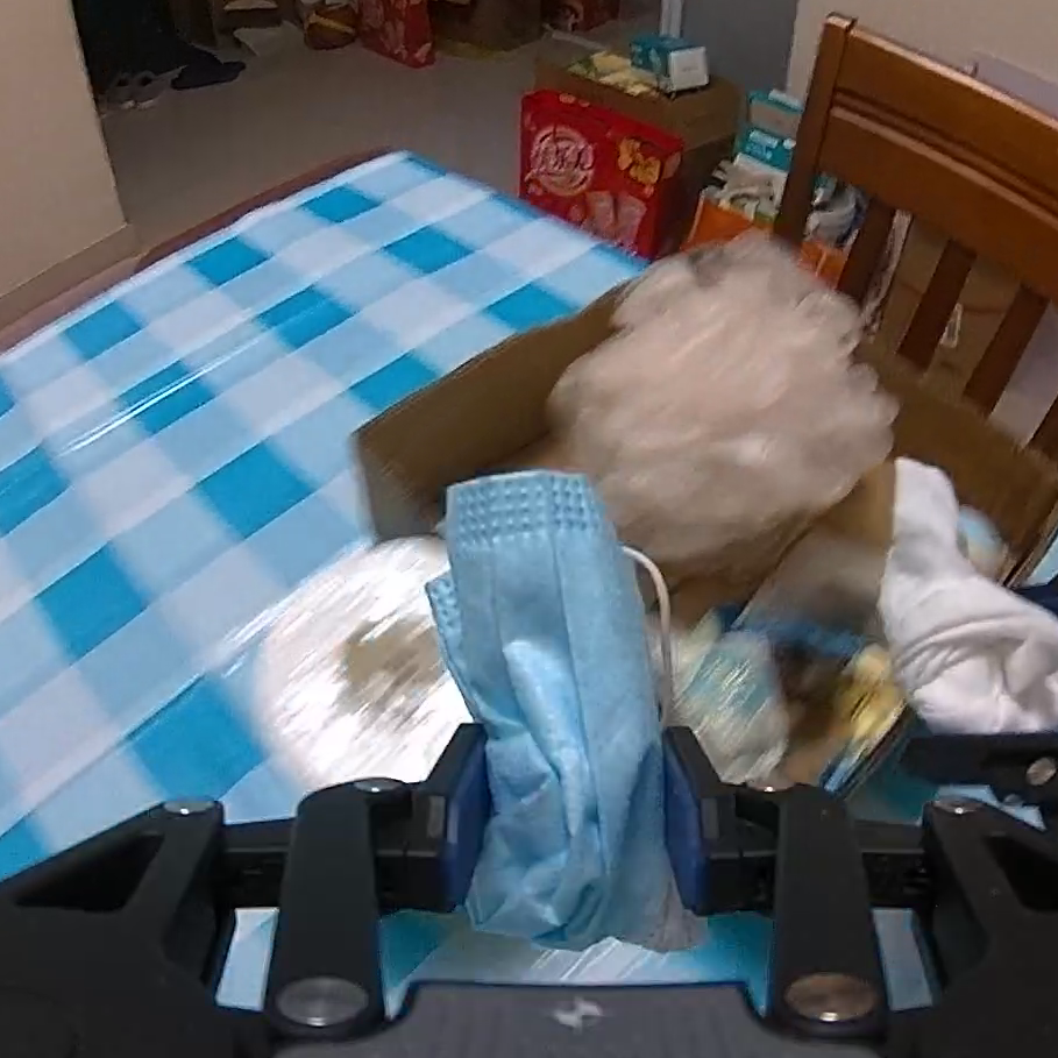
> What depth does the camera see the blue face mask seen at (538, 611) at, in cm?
14.6 cm
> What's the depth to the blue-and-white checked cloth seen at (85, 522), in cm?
44.1 cm
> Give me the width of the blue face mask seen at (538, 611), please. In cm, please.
3.0 cm
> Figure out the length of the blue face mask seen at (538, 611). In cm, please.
8.3 cm
